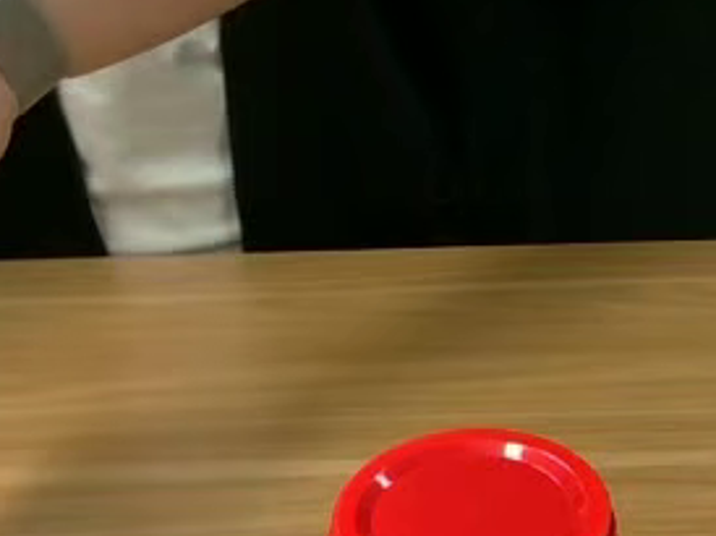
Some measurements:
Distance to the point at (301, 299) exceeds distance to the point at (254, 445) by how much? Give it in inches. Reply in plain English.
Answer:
Depth difference is 5.2 inches.
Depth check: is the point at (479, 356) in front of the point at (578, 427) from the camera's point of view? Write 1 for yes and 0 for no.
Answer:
0
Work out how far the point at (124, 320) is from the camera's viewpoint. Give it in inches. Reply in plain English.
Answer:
Somewhere near 23.1 inches.
